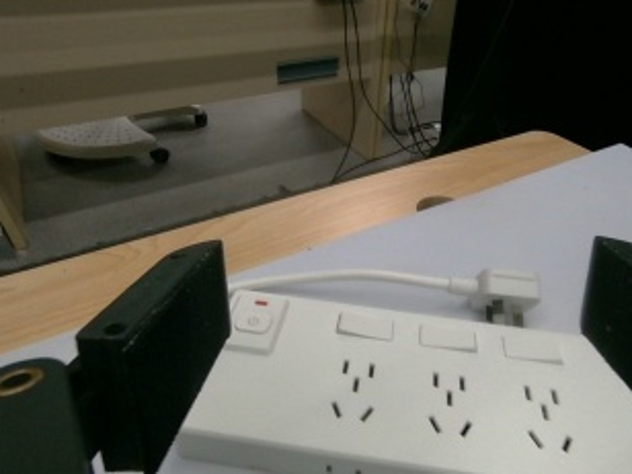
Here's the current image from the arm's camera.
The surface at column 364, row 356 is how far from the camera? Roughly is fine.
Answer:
22 centimeters
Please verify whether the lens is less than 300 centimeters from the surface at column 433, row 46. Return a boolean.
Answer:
True
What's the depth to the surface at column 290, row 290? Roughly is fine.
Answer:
29 centimeters
